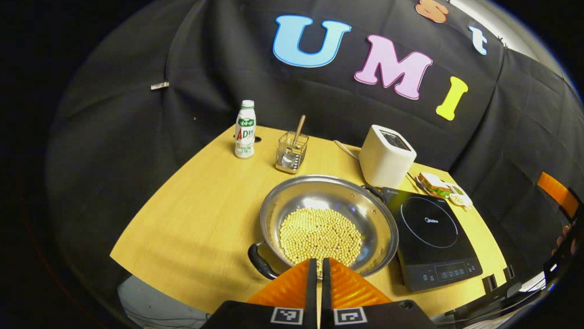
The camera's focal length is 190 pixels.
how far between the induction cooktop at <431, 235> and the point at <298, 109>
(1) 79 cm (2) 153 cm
(1)

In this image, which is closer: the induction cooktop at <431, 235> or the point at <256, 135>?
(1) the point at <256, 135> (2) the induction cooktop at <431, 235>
(2)

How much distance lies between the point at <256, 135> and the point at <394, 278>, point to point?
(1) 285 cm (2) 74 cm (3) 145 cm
(2)

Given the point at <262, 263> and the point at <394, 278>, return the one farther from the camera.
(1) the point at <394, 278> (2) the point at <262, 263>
(1)

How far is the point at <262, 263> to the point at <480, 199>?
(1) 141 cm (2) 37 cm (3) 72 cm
(1)

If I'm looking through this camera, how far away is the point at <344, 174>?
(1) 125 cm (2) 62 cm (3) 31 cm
(2)

